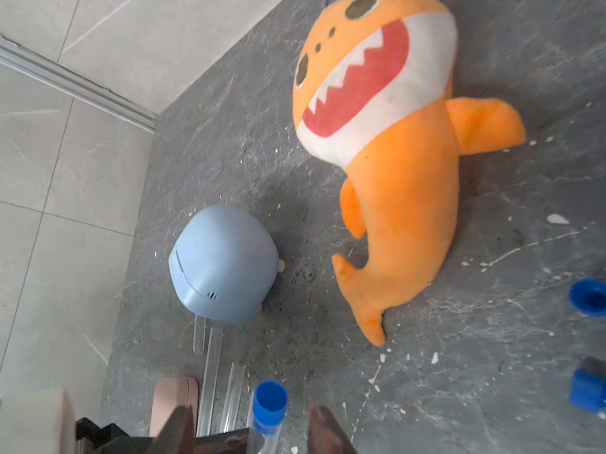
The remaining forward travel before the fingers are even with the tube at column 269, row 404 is 3.8 cm.
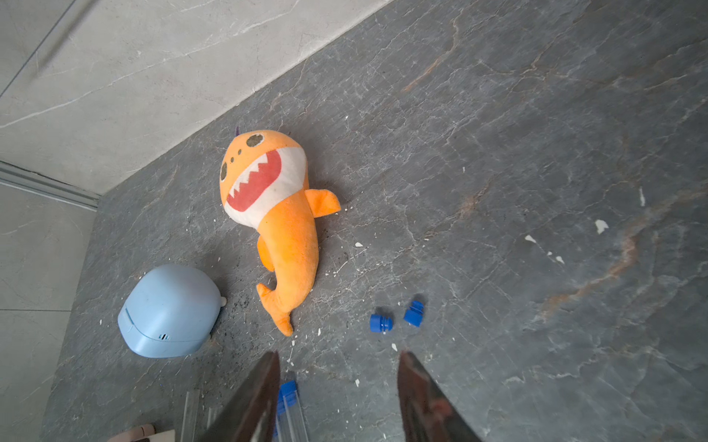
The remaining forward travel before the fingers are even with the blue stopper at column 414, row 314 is 10.8 cm.
